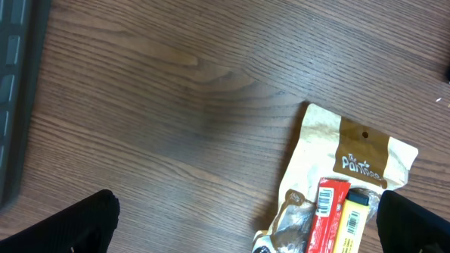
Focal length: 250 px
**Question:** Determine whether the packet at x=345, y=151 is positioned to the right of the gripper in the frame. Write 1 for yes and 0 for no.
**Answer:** 1

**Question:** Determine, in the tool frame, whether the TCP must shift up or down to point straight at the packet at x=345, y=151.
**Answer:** down

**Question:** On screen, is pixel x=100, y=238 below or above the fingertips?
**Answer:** below

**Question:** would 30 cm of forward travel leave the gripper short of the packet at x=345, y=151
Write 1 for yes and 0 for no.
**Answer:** 0

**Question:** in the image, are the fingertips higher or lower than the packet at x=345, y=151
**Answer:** lower

